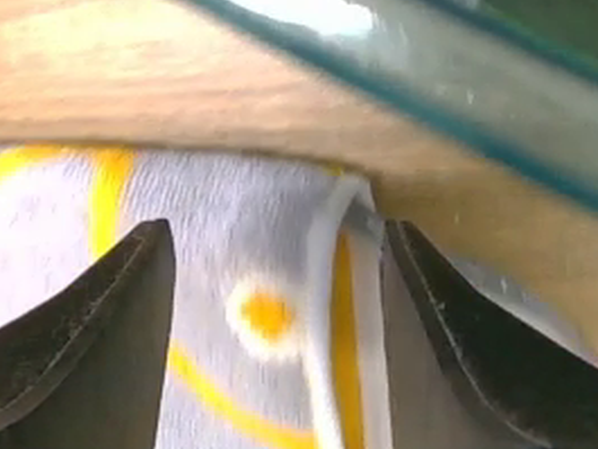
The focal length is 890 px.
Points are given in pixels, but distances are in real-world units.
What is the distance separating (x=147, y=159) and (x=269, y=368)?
0.05m

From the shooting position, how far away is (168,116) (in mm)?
202

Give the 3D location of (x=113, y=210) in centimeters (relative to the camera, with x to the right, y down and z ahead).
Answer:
(-4.2, -0.3, 20.1)

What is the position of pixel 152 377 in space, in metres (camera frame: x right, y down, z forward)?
(-0.021, 0.022, 0.133)

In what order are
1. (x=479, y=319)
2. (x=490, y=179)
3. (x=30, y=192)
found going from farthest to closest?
(x=30, y=192) > (x=490, y=179) > (x=479, y=319)

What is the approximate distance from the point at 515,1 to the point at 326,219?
0.191ft

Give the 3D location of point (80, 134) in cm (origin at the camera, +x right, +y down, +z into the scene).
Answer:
(-5.2, -2.2, 20.9)

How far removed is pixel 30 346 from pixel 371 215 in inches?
4.12

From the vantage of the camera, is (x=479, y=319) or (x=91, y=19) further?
(x=91, y=19)

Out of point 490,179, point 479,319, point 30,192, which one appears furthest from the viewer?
point 30,192

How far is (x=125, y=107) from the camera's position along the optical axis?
0.20 m

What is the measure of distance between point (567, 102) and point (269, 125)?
0.325ft

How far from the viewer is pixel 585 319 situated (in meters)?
0.18

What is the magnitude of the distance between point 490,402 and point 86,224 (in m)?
0.14

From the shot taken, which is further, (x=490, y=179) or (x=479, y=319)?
(x=490, y=179)

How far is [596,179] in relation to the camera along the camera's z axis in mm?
106

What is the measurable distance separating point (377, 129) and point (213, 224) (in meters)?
0.04

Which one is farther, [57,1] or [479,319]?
[57,1]

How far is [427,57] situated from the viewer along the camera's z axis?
106 millimetres

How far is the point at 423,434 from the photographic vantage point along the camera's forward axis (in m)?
0.10

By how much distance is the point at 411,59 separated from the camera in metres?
0.11

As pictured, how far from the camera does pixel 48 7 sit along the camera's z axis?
20.4cm

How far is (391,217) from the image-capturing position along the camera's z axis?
0.631ft
